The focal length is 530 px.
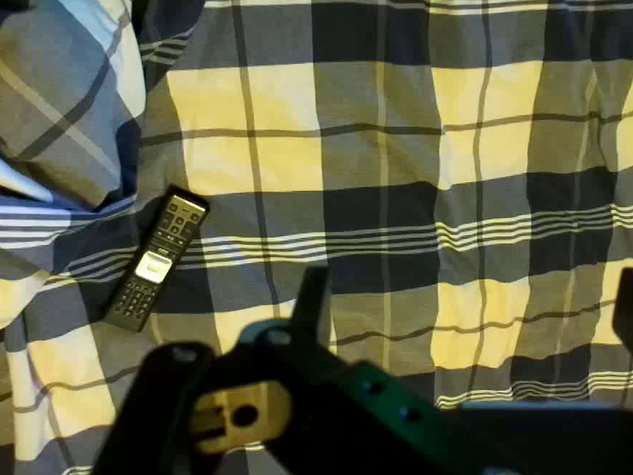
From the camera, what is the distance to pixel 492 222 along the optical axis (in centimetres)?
71.9

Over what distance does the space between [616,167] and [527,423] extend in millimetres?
747

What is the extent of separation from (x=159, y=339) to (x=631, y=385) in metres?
0.776

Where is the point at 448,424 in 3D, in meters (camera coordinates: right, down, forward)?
(0.020, 0.029, 0.080)

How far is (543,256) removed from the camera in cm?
75.0

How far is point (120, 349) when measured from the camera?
0.703 m

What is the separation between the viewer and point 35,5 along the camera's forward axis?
1.423 feet

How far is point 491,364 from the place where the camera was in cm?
81.1

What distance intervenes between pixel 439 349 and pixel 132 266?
17.34 inches

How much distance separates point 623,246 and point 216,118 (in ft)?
2.015

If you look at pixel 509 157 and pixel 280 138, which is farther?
pixel 509 157

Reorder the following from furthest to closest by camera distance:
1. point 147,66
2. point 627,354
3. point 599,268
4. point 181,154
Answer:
point 627,354, point 599,268, point 181,154, point 147,66

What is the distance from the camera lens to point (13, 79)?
1.442 ft

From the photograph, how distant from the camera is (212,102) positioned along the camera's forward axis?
1.938 ft

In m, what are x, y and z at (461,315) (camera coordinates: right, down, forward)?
(0.213, 0.114, 0.763)

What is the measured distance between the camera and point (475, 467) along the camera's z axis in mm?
70

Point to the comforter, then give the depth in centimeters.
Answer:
(377, 107), 61.8 centimeters

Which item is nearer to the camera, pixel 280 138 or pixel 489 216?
pixel 280 138
